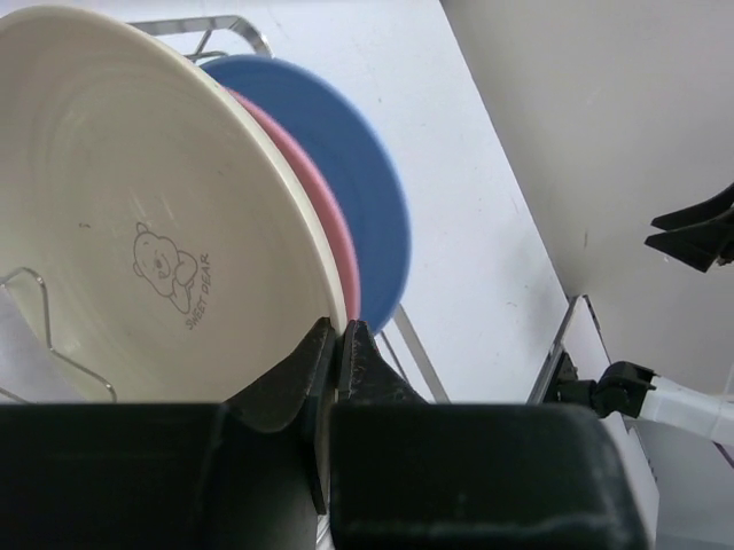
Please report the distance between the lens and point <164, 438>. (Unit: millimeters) 33 millimeters
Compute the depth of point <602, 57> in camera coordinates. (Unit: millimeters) 796 millimeters
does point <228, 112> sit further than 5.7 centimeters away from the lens Yes
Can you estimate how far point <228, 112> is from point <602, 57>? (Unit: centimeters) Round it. 88 centimeters
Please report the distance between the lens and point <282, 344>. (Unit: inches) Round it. 7 inches
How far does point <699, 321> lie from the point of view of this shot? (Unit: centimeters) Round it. 91 centimeters
